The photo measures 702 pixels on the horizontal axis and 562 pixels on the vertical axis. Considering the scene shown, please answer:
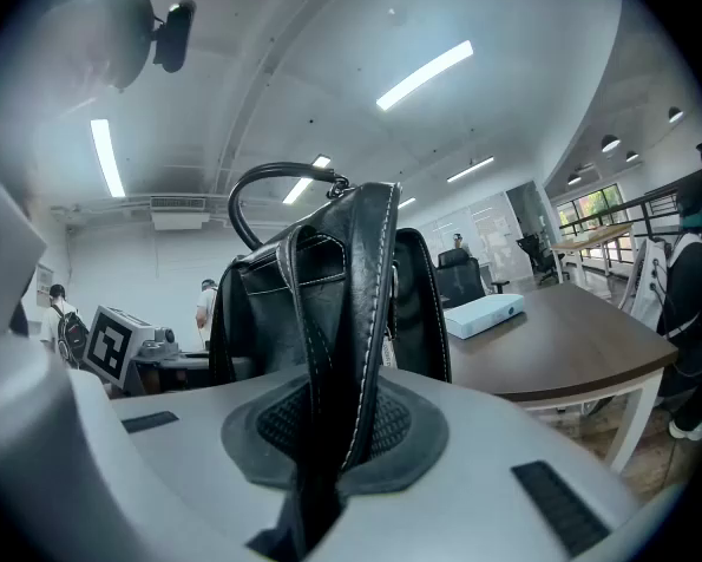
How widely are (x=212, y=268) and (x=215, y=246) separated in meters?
0.491

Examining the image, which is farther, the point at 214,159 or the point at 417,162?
the point at 417,162

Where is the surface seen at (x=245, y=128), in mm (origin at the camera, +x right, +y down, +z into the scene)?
(-1455, -2143, 1766)

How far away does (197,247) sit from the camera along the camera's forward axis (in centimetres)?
288.3

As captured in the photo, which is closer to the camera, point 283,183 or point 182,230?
point 182,230

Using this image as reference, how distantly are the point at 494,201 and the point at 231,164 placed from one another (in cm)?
649.1

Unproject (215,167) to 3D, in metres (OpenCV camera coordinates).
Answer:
(-2.235, -1.879, 2.161)

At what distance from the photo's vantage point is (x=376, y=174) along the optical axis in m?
4.477

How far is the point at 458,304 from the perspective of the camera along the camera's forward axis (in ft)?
6.131

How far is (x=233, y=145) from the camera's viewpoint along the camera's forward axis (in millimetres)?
1960

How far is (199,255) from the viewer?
2.909m

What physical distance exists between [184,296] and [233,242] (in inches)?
60.54

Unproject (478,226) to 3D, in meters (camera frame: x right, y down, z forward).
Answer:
(3.822, -1.596, 4.583)

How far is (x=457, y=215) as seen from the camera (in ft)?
16.268

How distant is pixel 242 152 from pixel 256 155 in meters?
0.268

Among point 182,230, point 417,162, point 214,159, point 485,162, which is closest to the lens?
point 214,159

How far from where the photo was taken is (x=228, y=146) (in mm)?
1936

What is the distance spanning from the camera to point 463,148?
3.747 meters

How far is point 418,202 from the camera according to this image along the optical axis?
5.693 meters

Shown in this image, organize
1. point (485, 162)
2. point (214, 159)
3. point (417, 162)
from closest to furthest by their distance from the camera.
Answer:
1. point (214, 159)
2. point (485, 162)
3. point (417, 162)

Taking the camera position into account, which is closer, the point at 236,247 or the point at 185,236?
the point at 185,236

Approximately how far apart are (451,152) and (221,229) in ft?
20.222

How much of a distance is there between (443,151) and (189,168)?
5.766 meters
